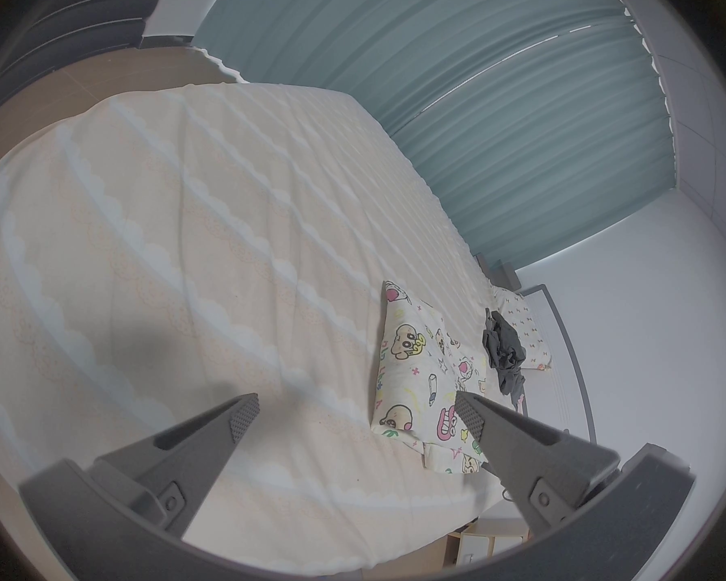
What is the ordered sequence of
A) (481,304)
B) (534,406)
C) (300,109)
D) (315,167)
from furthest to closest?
1. (534,406)
2. (481,304)
3. (300,109)
4. (315,167)

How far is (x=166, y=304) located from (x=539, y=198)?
2061mm

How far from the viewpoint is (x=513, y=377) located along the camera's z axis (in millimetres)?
710

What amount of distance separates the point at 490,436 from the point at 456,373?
0.960 ft

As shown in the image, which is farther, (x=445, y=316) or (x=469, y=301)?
(x=469, y=301)

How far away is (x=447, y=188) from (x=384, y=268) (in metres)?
1.421

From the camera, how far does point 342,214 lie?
310 millimetres

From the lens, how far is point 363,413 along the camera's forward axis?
18.8cm

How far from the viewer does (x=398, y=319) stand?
9.83 inches

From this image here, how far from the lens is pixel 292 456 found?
0.120m

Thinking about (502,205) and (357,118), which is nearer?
(357,118)

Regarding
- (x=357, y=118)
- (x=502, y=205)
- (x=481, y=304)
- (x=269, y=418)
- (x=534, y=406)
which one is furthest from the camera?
(x=502, y=205)

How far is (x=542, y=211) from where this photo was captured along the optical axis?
4.446 ft

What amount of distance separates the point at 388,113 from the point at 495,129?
2.328 feet

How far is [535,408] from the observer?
3.446ft

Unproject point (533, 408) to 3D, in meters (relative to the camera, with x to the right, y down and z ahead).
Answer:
(1.146, 0.782, 1.055)

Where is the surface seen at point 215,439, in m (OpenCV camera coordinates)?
(-0.051, 0.052, 0.053)

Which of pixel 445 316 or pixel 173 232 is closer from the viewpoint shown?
pixel 173 232

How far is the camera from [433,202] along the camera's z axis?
103.0 cm

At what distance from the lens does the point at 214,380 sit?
0.352ft

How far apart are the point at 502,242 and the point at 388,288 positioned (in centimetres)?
189.1

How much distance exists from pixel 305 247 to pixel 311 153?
209mm

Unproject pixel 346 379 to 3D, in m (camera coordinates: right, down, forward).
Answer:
(-0.015, 0.085, 0.193)
